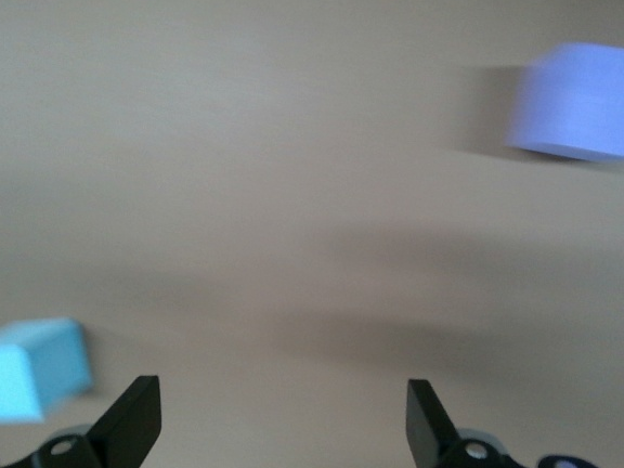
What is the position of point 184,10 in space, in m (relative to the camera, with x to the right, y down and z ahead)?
(-0.100, -0.176, 0.329)

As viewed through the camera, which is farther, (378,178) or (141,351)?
(141,351)

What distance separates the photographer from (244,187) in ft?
1.127

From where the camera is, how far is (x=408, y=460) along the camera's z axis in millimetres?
362

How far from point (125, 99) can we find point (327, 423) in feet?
1.065

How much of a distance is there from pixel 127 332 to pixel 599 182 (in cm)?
40.8

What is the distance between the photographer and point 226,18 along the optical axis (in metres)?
0.326

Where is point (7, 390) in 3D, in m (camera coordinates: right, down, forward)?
(-0.241, 0.124, 0.330)

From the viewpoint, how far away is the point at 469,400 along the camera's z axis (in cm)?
34.7

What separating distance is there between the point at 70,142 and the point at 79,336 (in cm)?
17.4

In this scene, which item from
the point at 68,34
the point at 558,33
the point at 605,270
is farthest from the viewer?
the point at 68,34

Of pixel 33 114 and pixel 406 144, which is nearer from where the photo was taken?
pixel 406 144

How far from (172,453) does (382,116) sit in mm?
355

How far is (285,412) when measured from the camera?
36.9 cm

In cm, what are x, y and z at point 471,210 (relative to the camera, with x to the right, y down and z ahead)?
(12.4, -1.8, 32.4)

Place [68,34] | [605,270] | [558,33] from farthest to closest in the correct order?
[68,34] > [605,270] > [558,33]

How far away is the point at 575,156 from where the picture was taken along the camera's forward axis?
287 millimetres

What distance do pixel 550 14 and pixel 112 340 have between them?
1.455 ft

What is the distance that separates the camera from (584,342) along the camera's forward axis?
32.8cm

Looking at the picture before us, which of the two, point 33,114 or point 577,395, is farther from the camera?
point 33,114

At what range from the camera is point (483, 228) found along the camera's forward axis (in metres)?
0.325

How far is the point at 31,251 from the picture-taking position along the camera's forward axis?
0.377 meters

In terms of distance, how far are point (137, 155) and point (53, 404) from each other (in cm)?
21.9
